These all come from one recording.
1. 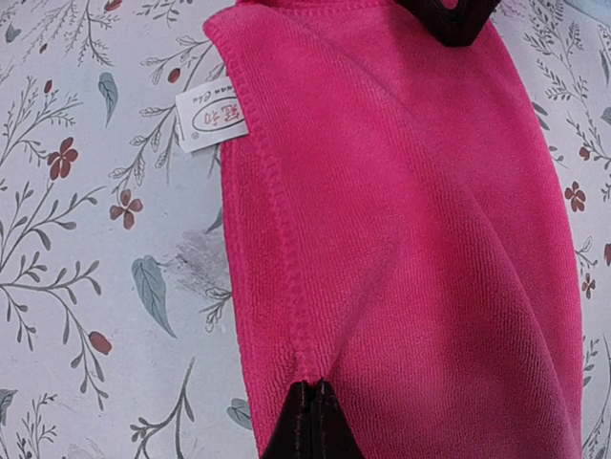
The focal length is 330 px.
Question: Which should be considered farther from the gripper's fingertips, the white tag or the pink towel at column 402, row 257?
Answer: the white tag

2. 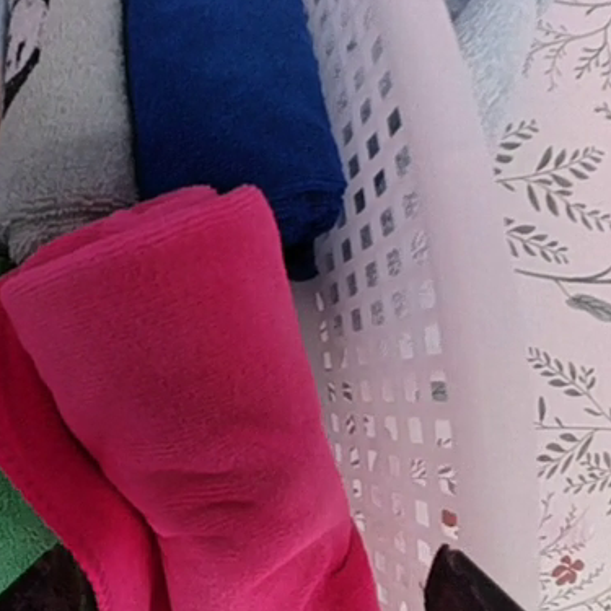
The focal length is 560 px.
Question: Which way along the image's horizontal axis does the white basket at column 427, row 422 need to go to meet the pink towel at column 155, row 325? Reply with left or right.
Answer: left

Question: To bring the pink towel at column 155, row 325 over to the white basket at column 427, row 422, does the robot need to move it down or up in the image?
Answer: down

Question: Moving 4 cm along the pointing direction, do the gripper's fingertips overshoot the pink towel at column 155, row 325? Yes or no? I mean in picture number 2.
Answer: yes

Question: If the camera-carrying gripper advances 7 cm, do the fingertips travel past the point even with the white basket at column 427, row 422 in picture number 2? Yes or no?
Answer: yes

